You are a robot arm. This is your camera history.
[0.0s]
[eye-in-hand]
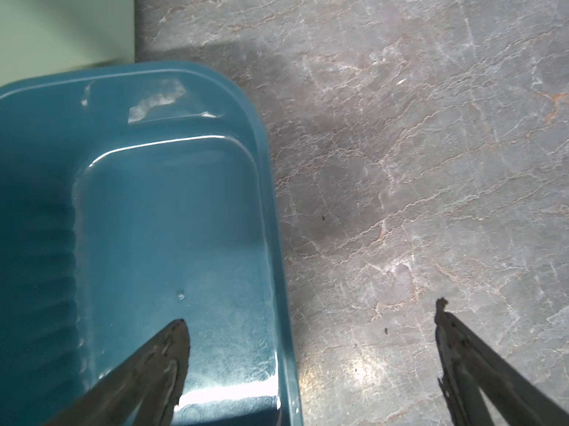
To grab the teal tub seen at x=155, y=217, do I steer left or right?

Left.

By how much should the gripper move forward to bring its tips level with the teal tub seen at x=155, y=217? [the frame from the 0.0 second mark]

95 millimetres.

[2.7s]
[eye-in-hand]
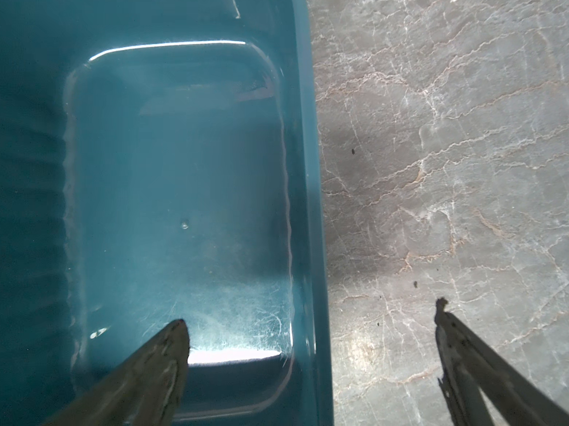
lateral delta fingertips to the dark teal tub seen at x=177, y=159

Left by 86 millimetres.

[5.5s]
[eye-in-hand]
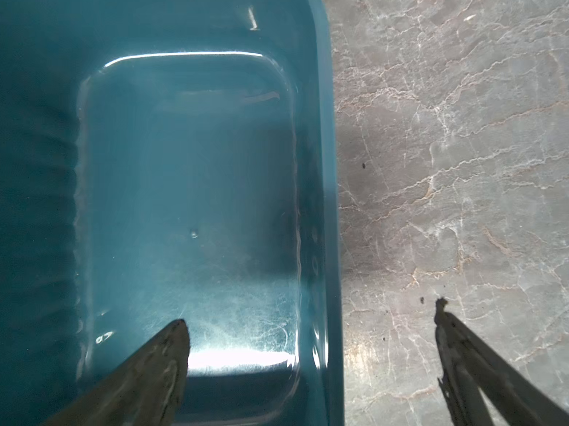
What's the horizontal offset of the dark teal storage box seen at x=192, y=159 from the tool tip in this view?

Left by 77 millimetres.

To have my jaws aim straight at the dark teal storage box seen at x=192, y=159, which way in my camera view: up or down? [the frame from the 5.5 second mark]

Up.

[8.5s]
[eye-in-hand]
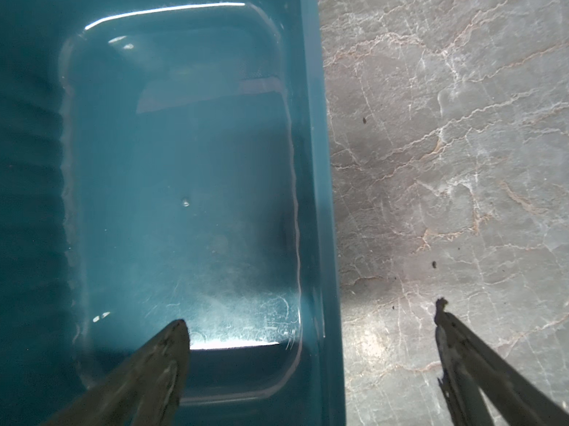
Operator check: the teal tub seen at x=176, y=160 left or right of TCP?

Left.

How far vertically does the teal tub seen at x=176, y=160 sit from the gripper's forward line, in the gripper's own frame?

Up by 43 millimetres.

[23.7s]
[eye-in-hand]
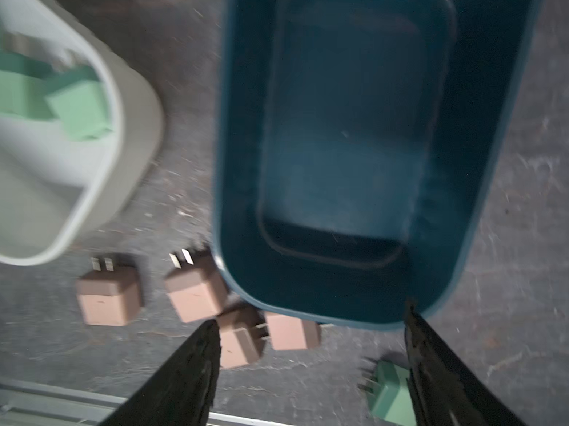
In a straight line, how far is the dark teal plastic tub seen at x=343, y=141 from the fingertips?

154 millimetres.

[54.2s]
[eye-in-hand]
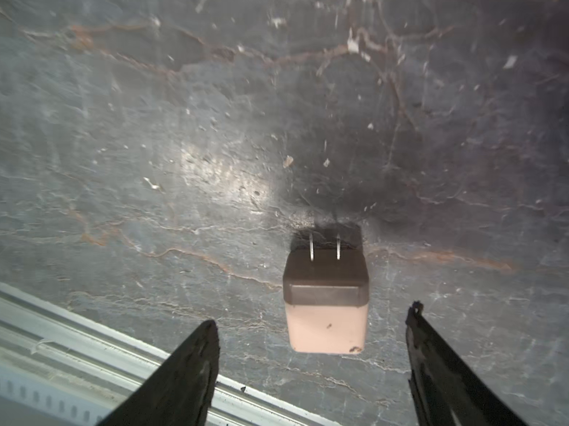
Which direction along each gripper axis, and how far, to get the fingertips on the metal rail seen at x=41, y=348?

Left by 204 millimetres, then down by 87 millimetres, then forward by 55 millimetres.

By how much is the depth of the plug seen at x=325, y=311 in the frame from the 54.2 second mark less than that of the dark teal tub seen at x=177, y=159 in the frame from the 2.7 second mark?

39 millimetres.

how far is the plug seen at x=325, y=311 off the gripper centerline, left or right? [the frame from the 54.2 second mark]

Right by 7 millimetres.

